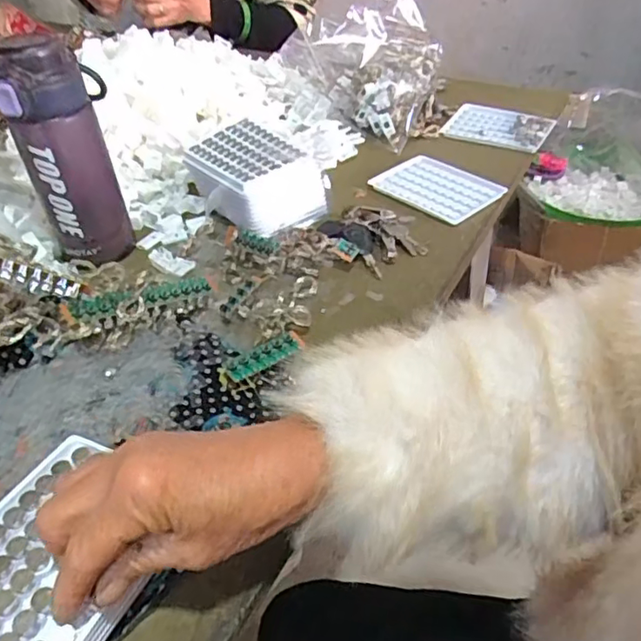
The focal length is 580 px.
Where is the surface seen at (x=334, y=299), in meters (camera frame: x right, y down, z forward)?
(0.013, -0.019, 0.514)

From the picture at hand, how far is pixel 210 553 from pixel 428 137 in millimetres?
604

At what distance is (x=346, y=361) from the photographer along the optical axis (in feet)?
1.016

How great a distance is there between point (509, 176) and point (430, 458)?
565mm

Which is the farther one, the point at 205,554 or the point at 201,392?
the point at 201,392

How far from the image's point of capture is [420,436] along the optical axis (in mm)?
279

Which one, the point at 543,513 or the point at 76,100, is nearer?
the point at 543,513

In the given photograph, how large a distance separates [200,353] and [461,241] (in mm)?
274

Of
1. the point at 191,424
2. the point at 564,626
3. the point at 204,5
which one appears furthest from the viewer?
the point at 204,5

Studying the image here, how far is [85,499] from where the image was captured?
27.3cm

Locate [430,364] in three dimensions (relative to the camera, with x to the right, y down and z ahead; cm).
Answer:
(5.6, 2.3, 29.7)

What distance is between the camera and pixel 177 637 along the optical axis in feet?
1.051

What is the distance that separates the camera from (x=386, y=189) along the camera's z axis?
64.4cm

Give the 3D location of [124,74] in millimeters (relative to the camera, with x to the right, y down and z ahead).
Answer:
(-230, -290, 687)

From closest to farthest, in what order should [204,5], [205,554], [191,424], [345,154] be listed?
[205,554] < [191,424] < [345,154] < [204,5]

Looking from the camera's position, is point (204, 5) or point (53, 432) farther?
point (204, 5)

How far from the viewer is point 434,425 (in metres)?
0.281

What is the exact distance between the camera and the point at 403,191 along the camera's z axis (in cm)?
63.5

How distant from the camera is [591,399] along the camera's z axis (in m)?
0.299

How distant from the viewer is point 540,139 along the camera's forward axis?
2.305 feet

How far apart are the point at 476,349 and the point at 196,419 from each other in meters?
0.214

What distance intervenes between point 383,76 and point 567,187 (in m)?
0.759

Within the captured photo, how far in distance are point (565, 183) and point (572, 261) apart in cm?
20.5
